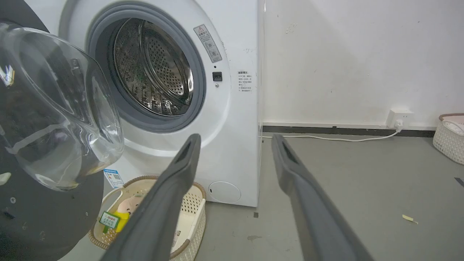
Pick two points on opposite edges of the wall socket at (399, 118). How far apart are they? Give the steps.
True span ≈ 11.3 cm
Edge pixels: (387, 118), (412, 118)
Span in the image = 412 - 387 = 25 px
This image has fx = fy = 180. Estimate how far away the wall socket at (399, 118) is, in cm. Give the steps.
Depth = focal length × true span / span in the image = 180 × 11.3 / 25 = 81.4 cm
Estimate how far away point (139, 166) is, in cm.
62.2
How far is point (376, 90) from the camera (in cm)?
82.7
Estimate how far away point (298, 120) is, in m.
0.977
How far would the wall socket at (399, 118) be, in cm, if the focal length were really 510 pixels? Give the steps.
Depth = focal length × true span / span in the image = 510 × 11.3 / 25 = 230.5 cm
